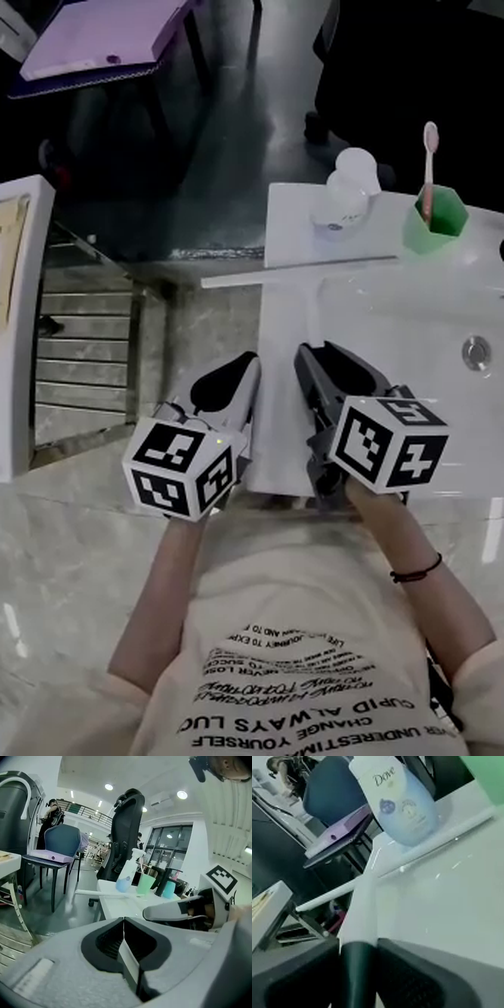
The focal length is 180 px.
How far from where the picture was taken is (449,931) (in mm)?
116

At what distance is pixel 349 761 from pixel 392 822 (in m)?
0.81

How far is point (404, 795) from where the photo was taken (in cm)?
16.8

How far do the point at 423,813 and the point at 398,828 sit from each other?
0.104ft

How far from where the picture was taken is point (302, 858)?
104.4cm

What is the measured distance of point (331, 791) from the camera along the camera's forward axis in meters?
0.90

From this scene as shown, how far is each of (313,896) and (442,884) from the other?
0.97 m

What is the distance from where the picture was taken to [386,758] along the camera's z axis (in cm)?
15.5

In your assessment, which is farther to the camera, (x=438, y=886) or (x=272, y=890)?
(x=272, y=890)

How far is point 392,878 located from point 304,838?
43.41 inches

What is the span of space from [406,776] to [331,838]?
22.43 inches

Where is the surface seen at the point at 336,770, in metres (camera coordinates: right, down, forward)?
(-0.218, -0.598, 0.833)

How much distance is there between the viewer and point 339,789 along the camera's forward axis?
0.88m

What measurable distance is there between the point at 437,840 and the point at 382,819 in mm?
63

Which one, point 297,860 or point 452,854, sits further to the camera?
point 297,860

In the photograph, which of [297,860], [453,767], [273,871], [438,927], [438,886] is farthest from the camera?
[297,860]

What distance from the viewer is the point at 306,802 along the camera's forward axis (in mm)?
998

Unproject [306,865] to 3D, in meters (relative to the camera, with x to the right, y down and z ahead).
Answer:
(-0.352, -0.077, 0.844)

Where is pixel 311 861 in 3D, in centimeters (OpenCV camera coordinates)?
(-31.9, -9.3, 82.1)

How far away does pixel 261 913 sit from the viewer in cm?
42.3

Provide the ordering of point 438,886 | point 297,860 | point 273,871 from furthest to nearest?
1. point 297,860
2. point 273,871
3. point 438,886

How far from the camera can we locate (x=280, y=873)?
0.89m

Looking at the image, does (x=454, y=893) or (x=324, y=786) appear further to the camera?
(x=324, y=786)
